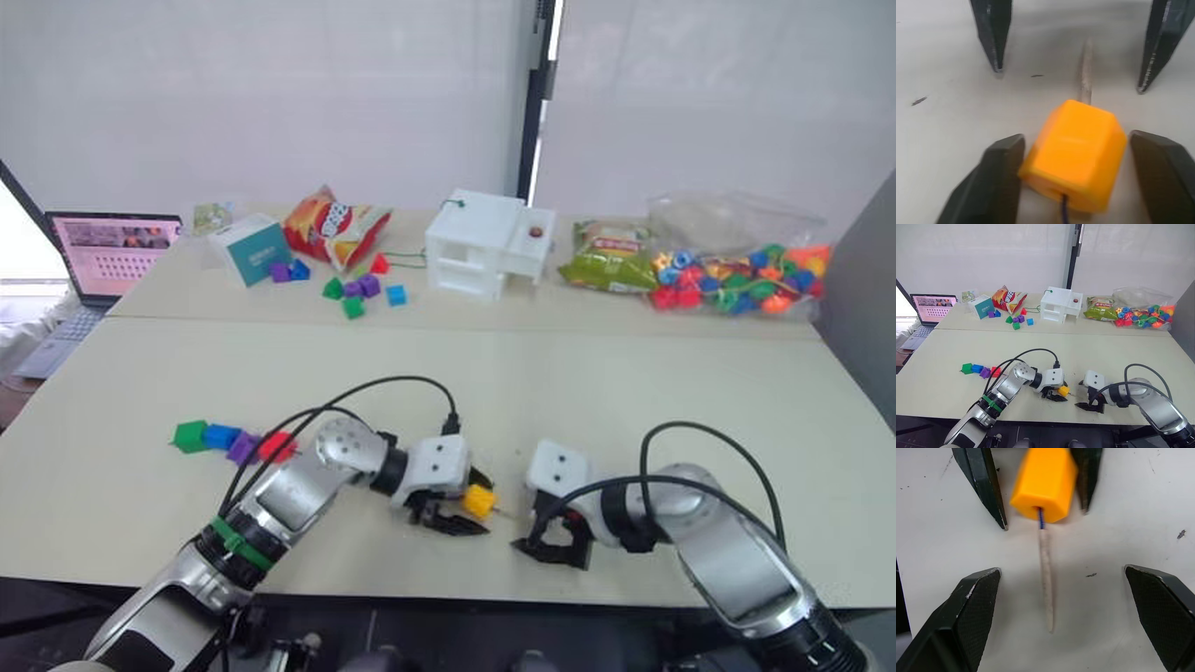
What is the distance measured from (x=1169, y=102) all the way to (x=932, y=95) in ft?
0.387

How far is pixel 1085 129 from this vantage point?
0.076m

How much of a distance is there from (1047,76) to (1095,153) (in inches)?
2.44

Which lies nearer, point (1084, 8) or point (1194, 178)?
point (1194, 178)

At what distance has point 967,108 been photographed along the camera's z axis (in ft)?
0.385

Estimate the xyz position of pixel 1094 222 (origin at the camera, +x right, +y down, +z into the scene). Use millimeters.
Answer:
(18, 40, 83)

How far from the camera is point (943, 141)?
4.30 inches

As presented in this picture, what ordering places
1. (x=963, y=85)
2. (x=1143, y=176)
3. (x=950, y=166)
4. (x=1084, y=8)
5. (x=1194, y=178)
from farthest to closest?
(x=1084, y=8), (x=963, y=85), (x=950, y=166), (x=1143, y=176), (x=1194, y=178)

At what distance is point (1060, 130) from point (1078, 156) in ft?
0.036

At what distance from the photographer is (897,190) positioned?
99mm

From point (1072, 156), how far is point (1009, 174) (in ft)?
0.069

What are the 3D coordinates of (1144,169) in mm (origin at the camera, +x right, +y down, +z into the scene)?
(35, 20, 80)

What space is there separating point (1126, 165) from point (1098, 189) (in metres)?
0.026

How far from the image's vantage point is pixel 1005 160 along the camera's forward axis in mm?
74

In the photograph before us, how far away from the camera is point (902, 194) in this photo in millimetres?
98

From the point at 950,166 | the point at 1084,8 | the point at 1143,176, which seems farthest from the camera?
the point at 1084,8

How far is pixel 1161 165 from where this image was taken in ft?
0.230

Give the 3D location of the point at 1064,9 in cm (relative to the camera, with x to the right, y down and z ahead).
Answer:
(1.3, -6.6, 15.3)

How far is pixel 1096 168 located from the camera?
0.071 metres

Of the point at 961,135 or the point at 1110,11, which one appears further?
the point at 1110,11

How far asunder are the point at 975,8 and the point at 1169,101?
3.82 inches

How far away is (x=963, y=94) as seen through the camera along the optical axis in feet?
0.403

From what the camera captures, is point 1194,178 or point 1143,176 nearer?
point 1194,178
